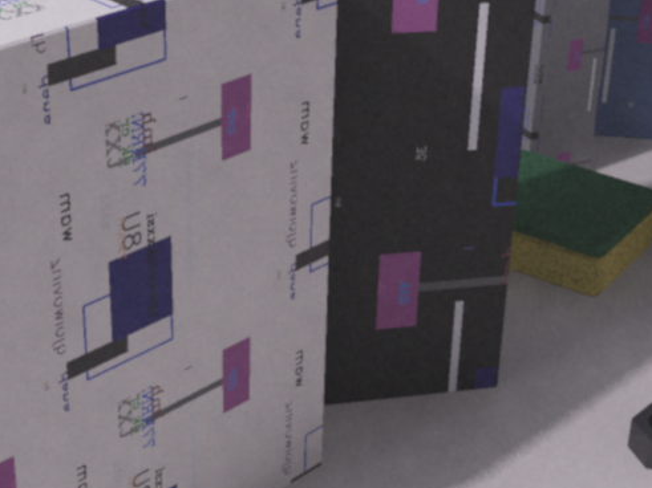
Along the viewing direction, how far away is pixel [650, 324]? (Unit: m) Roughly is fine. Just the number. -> 0.68
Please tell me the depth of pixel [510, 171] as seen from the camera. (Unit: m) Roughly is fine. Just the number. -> 0.58
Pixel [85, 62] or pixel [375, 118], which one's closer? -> pixel [85, 62]
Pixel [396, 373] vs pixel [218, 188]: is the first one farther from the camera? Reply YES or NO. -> YES.
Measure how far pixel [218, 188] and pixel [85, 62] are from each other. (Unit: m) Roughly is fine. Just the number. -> 0.07
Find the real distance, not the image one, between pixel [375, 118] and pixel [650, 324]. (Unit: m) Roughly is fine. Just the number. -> 0.19
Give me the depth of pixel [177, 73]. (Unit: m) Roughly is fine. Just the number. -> 0.46
